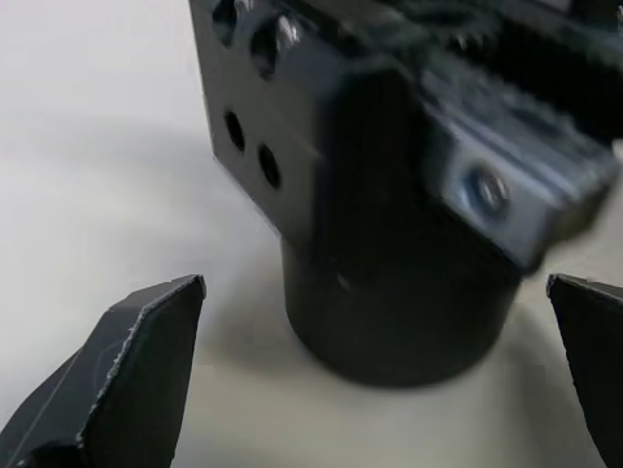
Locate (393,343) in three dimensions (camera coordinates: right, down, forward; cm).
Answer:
(1.4, 1.9, 8.6)

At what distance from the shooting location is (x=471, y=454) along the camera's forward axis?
0.09 meters

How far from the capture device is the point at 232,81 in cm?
7.5

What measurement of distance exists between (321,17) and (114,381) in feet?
0.17

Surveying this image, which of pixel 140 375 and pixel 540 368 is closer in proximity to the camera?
pixel 140 375

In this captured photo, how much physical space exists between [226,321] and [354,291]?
0.04 m

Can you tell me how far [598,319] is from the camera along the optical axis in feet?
0.26

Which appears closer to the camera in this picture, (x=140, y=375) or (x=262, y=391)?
(x=140, y=375)

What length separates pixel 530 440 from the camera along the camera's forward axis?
88 millimetres

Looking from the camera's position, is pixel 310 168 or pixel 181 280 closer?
pixel 310 168

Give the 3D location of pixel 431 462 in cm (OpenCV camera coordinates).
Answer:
(2.1, 4.0, 8.6)

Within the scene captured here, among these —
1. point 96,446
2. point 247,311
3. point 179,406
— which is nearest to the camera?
point 96,446

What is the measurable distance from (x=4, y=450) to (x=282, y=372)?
5.1 cm

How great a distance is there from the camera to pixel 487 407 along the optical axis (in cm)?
9.3

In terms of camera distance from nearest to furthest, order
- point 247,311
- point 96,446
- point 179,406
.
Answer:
point 96,446 → point 179,406 → point 247,311

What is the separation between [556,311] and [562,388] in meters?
0.02

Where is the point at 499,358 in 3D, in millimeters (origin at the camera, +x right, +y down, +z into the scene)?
(38, 25, 101)

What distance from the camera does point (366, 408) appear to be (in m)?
0.09

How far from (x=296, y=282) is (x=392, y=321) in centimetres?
1.9

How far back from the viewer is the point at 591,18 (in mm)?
64

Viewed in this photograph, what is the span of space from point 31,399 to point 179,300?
0.083ft

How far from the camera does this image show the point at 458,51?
2.51 inches

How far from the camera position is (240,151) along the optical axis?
0.273 ft
